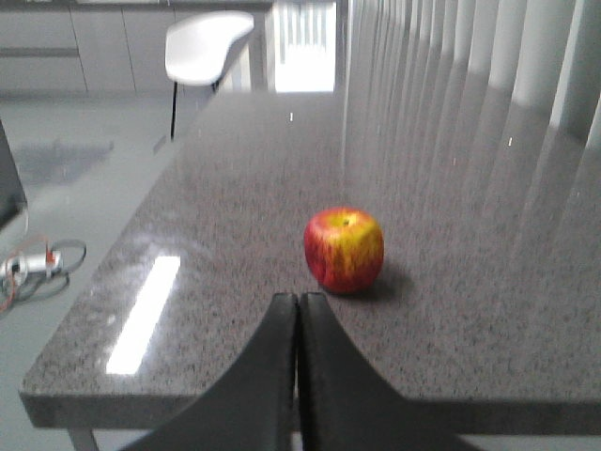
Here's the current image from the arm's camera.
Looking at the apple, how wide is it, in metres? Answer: 0.071m
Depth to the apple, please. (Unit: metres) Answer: 0.392m
